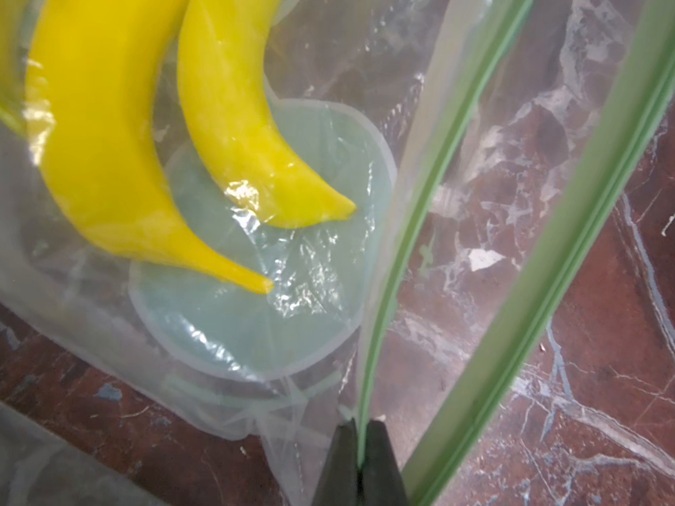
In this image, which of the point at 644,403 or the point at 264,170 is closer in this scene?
the point at 264,170

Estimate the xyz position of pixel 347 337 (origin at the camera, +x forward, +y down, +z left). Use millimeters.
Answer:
(141, 32, -4)

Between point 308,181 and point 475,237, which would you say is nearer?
point 308,181

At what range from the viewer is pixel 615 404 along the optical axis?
0.144 metres

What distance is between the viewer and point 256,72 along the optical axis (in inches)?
4.97

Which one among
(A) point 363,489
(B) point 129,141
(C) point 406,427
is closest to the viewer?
(A) point 363,489

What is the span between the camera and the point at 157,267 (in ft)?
0.453

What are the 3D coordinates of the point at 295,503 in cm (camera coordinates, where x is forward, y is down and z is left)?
(13.3, 8.8, 1.5)

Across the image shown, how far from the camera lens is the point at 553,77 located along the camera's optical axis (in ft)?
0.548

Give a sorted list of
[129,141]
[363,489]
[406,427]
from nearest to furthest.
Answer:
1. [363,489]
2. [129,141]
3. [406,427]

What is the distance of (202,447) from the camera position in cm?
13.5

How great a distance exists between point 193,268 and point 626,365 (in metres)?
0.188

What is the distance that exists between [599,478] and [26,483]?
214 mm

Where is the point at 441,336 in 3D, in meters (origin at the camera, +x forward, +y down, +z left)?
(0.145, 0.033, -0.045)

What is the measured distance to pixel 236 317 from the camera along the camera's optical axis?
13.9 centimetres

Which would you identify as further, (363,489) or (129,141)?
(129,141)

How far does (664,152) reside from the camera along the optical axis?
0.539 ft

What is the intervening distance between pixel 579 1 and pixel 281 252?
0.203m

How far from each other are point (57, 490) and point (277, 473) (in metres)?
0.071

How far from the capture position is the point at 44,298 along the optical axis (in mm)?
139

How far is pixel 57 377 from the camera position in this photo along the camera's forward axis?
136 millimetres

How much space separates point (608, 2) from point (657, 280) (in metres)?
0.144

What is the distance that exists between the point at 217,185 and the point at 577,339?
167 mm
